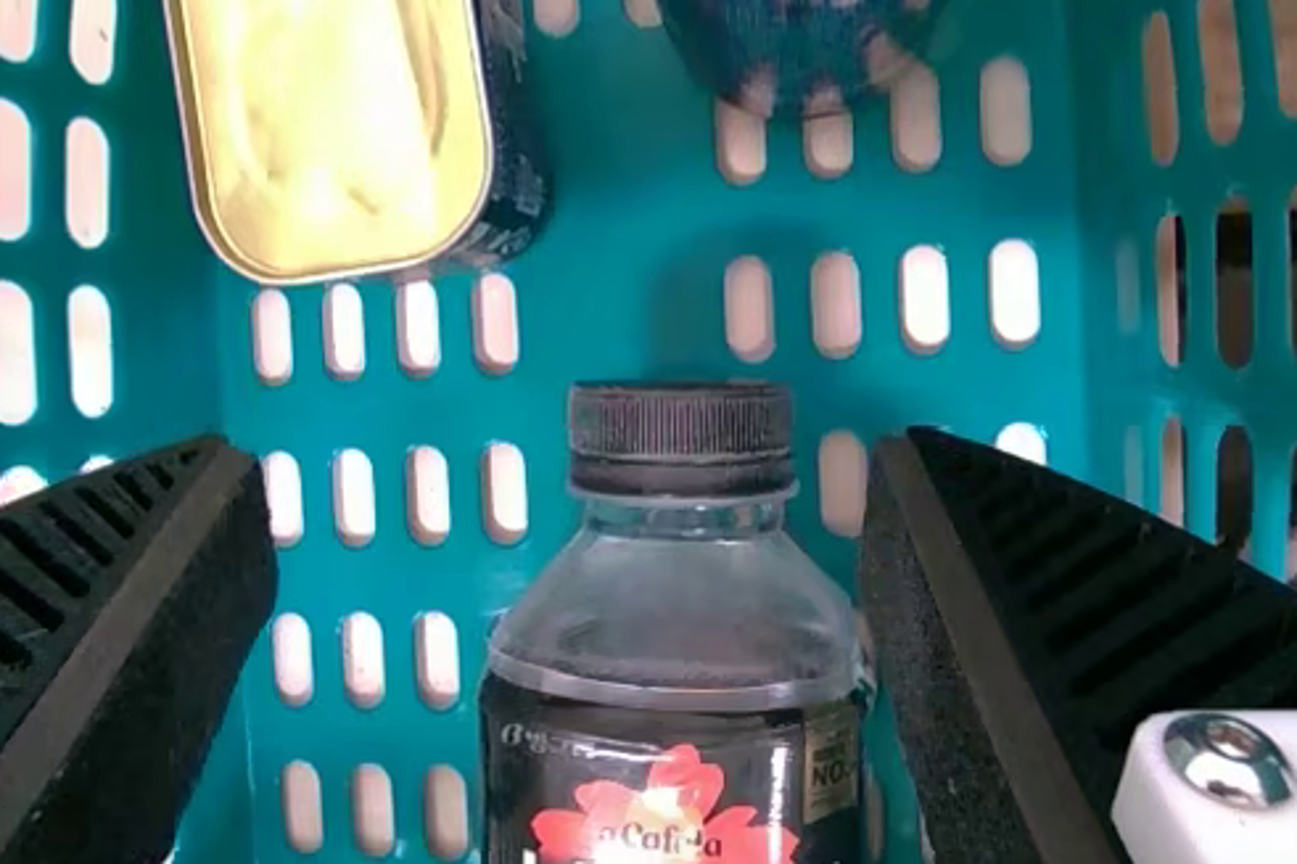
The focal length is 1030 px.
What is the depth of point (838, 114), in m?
0.213
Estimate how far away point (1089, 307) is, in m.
0.204
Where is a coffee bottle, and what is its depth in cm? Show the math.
Position in the image: (672, 677)
Opposite edges: (482, 701), (865, 701)
Size in the image = 865 - 482 = 383 px
Physical size ≈ 6.1 cm
Distance = focal length × physical size / size in the image = 1030 × 6.1 / 383 = 16.4 cm
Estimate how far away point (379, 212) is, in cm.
17.8
